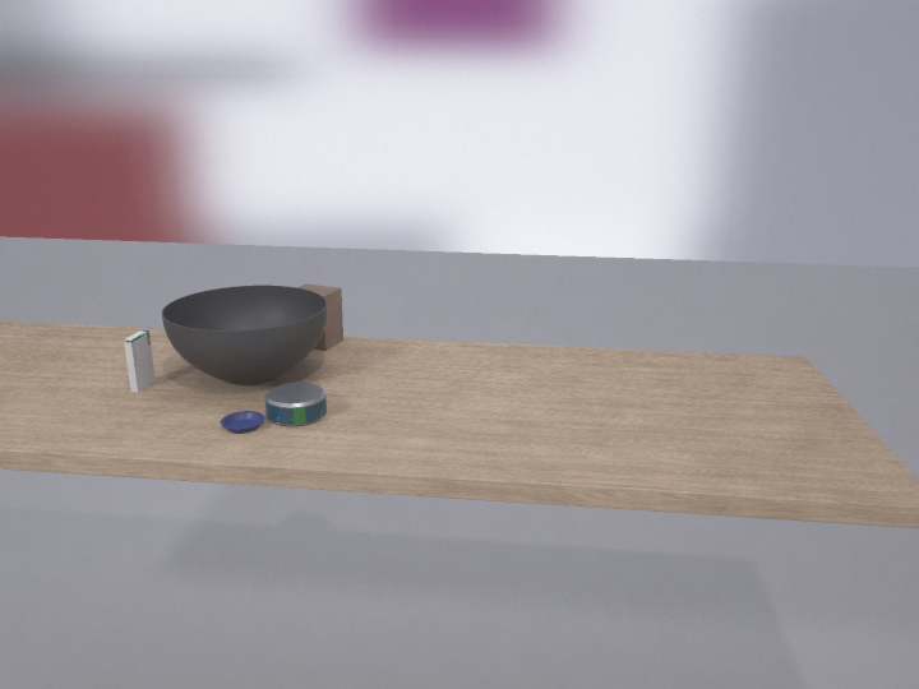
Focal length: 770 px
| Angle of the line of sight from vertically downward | 71° |
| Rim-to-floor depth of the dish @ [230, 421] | 0.8 centimeters |
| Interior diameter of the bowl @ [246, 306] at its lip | 24.6 centimeters |
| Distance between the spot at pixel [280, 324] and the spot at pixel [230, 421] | 29.2 centimeters |
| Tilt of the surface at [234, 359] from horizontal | 65° |
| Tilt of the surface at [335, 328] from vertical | 0° |
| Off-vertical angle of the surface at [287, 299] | 8° |
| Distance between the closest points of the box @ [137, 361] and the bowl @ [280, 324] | 2.6 centimeters |
